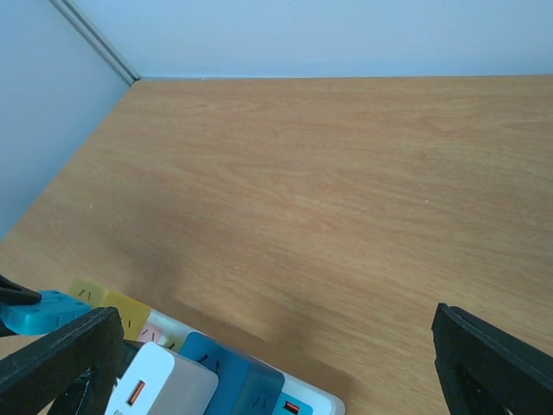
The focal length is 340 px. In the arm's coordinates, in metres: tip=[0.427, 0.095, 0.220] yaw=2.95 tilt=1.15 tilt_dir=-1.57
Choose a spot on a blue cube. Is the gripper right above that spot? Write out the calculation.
Blue cube: at (251, 385)
Going straight down, the gripper lands at: (387, 413)
Gap right in the picture ≈ -0.072 m
Gap up in the picture ≈ 0.010 m
Picture right, in the arm's axes = (cos(yaw), sin(yaw)) = (cos(2.95), sin(2.95)) = (-0.982, 0.190)
Picture up, in the arm's axes = (-sin(yaw), cos(yaw)) = (-0.190, -0.982)
Move = gap right × picture right + gap up × picture up = -0.072 × (-0.982, 0.190) + 0.010 × (-0.190, -0.982) = (0.069, -0.024) m
New position = tip + move = (0.427, 0.095) + (0.069, -0.024) = (0.496, 0.071) m
Length of the move = √(0.069² + (-0.024)²) = 0.073 m
Lined up (within 0.02 m)? 0.073 ≥ 0.02, so no
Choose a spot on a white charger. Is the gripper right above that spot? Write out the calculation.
White charger: at (162, 382)
Going straight down, the gripper lands at: (387, 413)
Gap right in the picture ≈ -0.095 m
Gap up in the picture ≈ 0.004 m
Picture right, in the arm's axes = (cos(yaw), sin(yaw)) = (cos(2.95), sin(2.95)) = (-0.982, 0.190)
Picture up, in the arm's axes = (-sin(yaw), cos(yaw)) = (-0.190, -0.982)
Move = gap right × picture right + gap up × picture up = -0.095 × (-0.982, 0.190) + 0.004 × (-0.190, -0.982) = (0.093, -0.022) m
New position = tip + move = (0.427, 0.095) + (0.093, -0.022) = (0.520, 0.073) m
Length of the move = √(0.093² + (-0.022)²) = 0.096 m
Lined up (within 0.02 m)? 0.096 ≥ 0.02, so no
